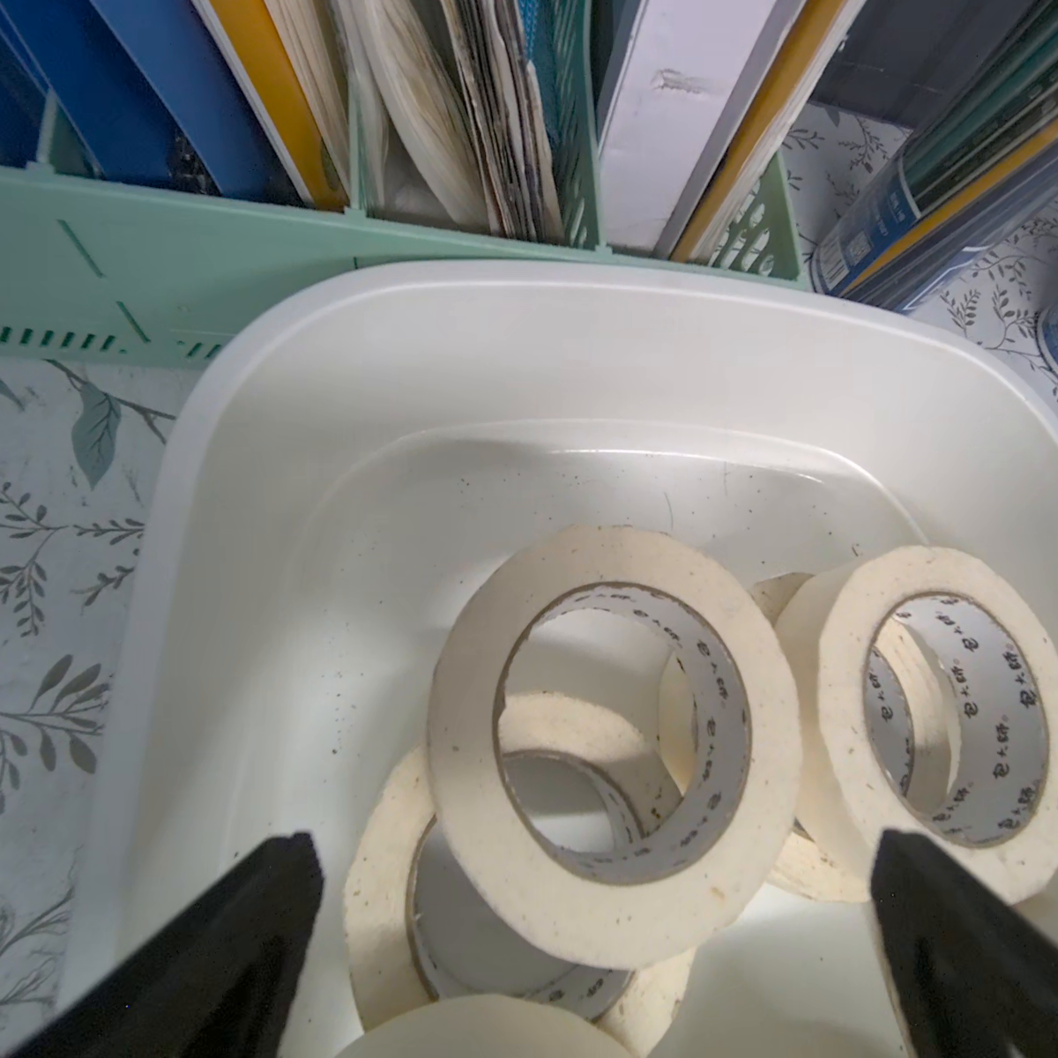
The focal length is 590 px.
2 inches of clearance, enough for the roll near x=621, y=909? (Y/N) N.
